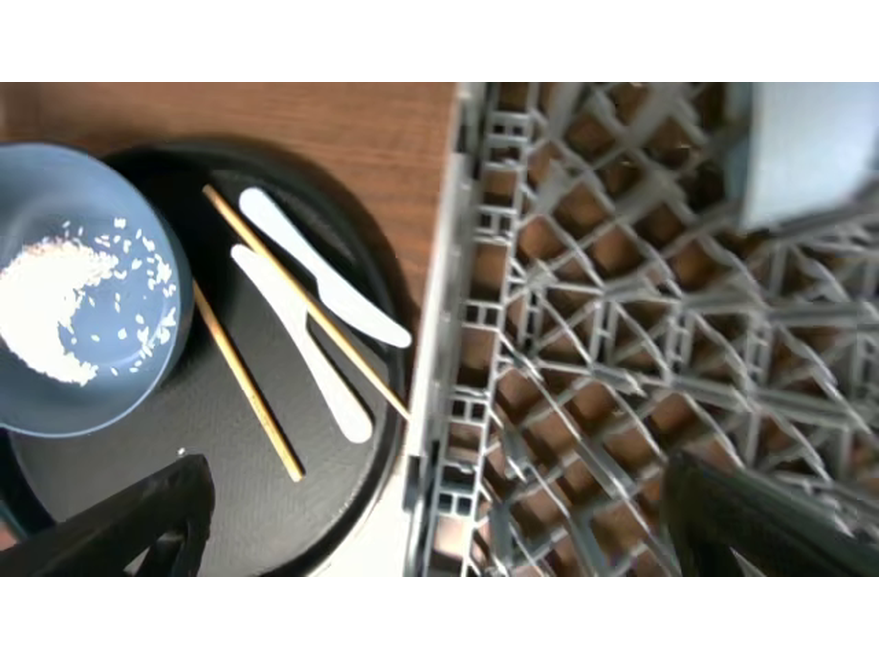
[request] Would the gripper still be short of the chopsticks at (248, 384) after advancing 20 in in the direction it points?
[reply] nope
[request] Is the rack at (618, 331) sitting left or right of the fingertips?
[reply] Right for the rack at (618, 331).
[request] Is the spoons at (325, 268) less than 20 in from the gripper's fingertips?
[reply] yep
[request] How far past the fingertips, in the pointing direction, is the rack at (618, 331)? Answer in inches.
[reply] It's 8.2 in.
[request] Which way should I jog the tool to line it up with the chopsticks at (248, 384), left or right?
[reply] Going by the photo, left.
